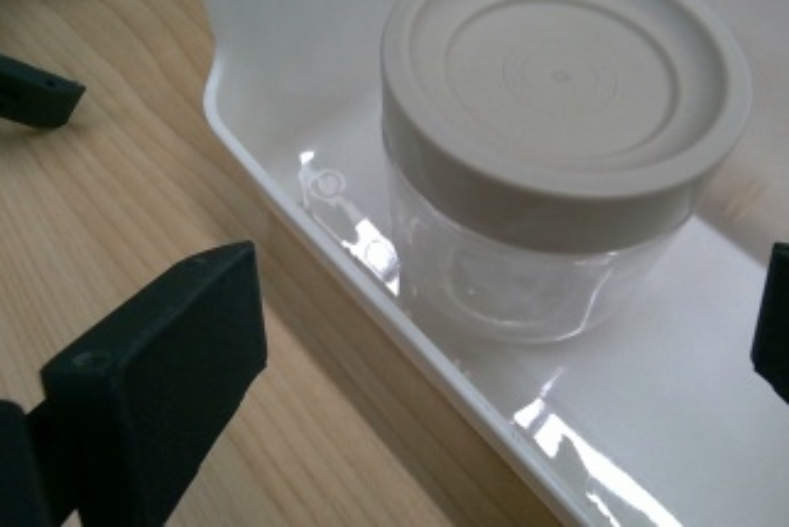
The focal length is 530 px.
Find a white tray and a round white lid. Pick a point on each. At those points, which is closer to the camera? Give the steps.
White tray: pixel (630, 415), depth ≈ 16.1 cm
Round white lid: pixel (567, 74), depth ≈ 11.9 cm
Depths: 11.9 < 16.1
Closer: round white lid
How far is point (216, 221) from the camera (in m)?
0.193
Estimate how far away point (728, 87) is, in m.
0.108
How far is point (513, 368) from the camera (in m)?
0.167
